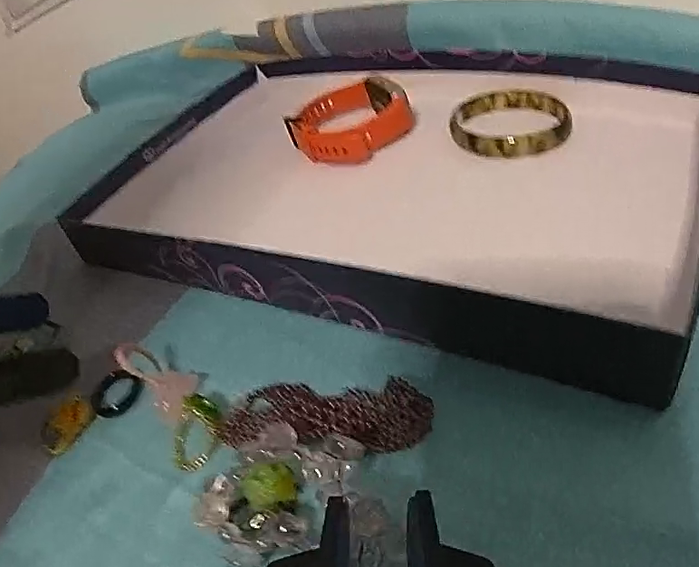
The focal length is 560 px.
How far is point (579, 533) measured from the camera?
0.387 ft

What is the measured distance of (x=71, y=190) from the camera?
0.390 m

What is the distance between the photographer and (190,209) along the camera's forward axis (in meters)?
0.296

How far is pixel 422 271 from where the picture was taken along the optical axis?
0.206m

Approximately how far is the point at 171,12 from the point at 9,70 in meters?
0.444

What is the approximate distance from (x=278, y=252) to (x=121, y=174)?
0.175 m

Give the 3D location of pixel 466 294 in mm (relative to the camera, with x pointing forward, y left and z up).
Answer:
(150, -32, -3)

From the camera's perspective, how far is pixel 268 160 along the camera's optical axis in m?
0.313

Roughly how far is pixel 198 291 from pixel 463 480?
0.483 ft

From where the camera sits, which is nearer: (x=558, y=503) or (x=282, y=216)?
(x=558, y=503)

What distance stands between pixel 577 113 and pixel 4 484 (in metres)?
0.320

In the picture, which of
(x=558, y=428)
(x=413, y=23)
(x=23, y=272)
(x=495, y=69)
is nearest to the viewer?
(x=558, y=428)

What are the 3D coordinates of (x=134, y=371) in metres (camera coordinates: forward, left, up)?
(0.207, 0.086, -0.033)

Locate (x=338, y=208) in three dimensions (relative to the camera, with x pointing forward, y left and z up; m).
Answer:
(0.252, 0.005, 0.034)

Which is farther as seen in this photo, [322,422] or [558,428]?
[322,422]

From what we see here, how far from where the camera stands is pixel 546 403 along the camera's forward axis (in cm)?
15.0

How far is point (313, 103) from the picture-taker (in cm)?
31.8

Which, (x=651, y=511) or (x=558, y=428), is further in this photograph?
(x=558, y=428)

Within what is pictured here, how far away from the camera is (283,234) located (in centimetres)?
25.0

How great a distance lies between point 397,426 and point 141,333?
0.129 metres

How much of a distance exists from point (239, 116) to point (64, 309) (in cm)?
17.7

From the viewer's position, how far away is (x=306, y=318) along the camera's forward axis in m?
0.204

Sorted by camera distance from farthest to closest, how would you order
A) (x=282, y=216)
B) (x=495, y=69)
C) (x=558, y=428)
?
(x=495, y=69) → (x=282, y=216) → (x=558, y=428)
